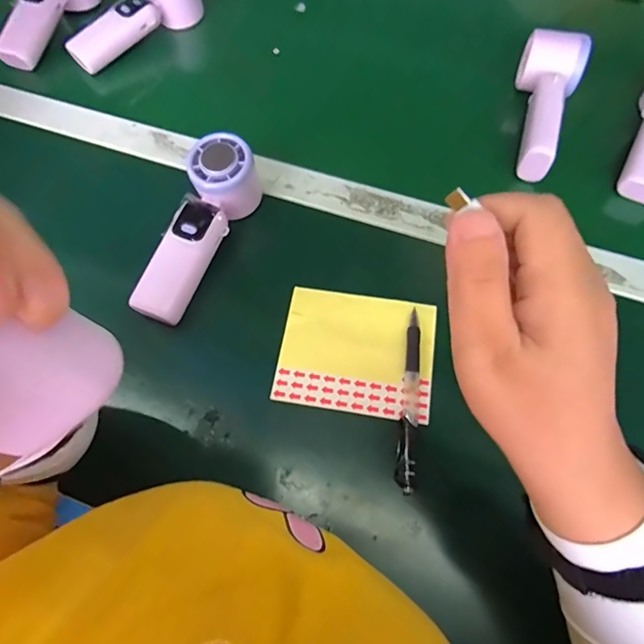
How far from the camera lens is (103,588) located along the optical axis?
0.630 feet

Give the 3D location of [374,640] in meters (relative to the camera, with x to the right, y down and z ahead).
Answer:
(0.024, 0.146, 0.210)

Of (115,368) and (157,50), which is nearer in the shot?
(115,368)

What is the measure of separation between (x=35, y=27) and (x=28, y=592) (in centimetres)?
61.0

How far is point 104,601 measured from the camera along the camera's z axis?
0.187 meters

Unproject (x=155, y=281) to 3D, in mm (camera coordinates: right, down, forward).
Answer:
(-135, -33, 371)

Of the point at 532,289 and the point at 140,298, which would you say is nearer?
the point at 532,289

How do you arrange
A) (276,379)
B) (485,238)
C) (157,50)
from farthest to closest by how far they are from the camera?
(157,50) > (276,379) > (485,238)

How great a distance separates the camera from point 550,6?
655mm

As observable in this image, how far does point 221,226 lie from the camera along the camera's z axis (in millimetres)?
389

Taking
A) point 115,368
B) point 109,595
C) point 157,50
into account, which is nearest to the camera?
point 115,368

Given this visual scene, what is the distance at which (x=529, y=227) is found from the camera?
171 millimetres

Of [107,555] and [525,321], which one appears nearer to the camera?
[525,321]

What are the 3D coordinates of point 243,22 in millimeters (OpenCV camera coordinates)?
(-98, -370, 566)

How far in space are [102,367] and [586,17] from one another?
79.0 cm

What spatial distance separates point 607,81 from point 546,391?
0.675 metres

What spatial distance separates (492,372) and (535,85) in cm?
41.5

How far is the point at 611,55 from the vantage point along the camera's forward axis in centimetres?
62.3

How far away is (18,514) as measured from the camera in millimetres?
242

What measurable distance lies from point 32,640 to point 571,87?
0.582 meters

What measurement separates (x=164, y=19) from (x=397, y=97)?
29.4cm

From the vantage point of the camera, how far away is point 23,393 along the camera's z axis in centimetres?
11.0

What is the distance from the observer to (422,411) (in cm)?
34.7
